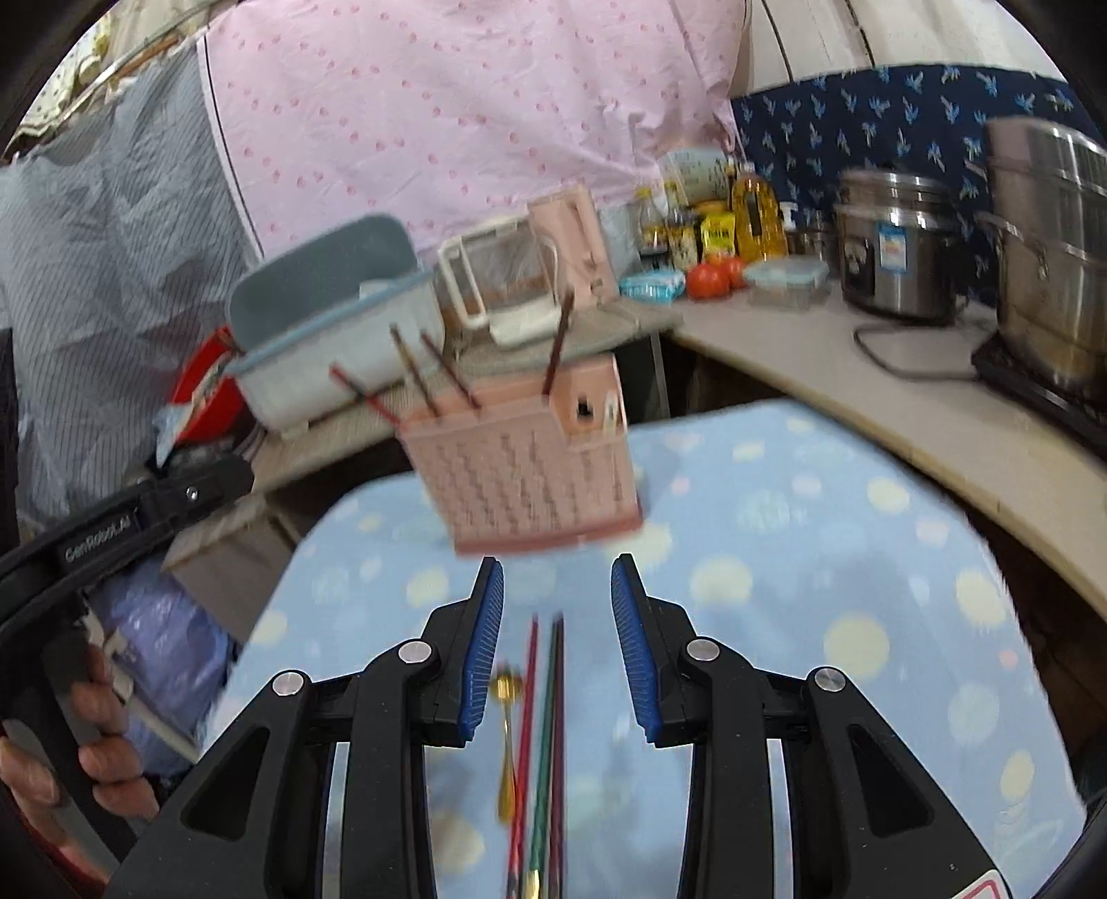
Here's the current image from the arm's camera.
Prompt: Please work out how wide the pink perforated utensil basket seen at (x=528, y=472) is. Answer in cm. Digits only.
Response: 17.6

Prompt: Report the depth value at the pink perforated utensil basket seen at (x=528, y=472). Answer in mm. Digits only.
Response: 344

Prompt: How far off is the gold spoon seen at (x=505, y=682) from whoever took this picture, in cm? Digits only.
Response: 27.4

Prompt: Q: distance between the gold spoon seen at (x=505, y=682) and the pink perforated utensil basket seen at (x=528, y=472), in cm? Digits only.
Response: 16.3

